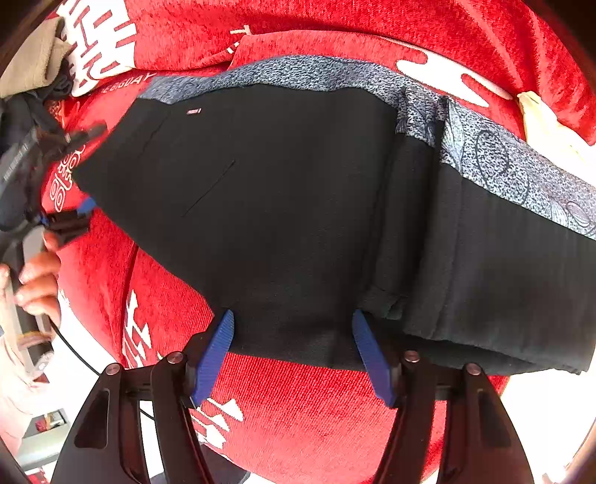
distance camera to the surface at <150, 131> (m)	0.188
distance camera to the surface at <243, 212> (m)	0.141
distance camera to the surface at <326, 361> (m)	0.116
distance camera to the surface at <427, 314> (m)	0.086
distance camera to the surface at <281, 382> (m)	0.133
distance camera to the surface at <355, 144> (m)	0.120
